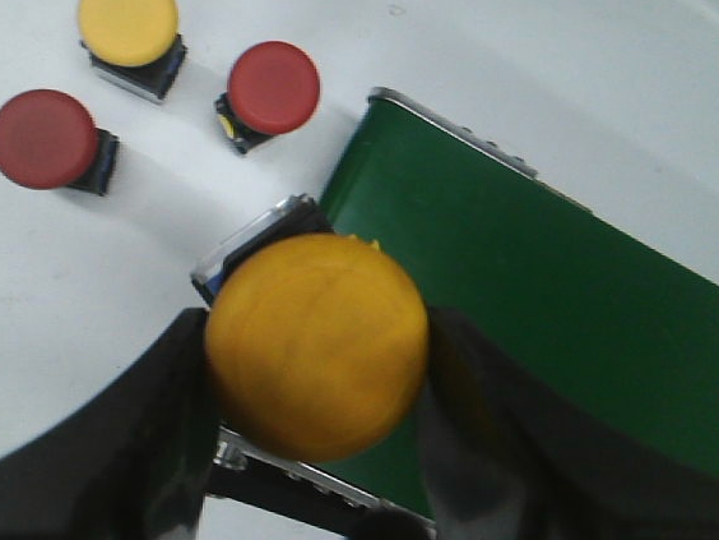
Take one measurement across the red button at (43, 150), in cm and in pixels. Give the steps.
True size: about 3.7 cm
Opposite edges: (43, 90), (43, 188)
Size in pixels = 188 - 90 = 98 px
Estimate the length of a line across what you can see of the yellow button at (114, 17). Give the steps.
True size: about 3.7 cm
Opposite edges: (78, 17), (177, 17)
Size in pixels = 177 - 78 = 99 px
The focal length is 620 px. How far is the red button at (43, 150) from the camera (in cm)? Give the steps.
Distance = focal length * true size / size in pixels = 620 * 3.7 / 98 = 23.4 cm
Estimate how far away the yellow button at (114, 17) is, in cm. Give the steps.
Distance = focal length * true size / size in pixels = 620 * 3.7 / 99 = 23.2 cm
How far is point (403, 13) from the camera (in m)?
0.344
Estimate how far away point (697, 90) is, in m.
0.376
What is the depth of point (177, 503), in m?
0.090
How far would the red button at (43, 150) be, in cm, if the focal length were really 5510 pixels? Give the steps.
Distance = focal length * true size / size in pixels = 5510 * 3.7 / 98 = 208.0 cm
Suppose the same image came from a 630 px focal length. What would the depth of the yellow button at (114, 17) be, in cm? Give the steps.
Distance = focal length * true size / size in pixels = 630 * 3.7 / 99 = 23.5 cm
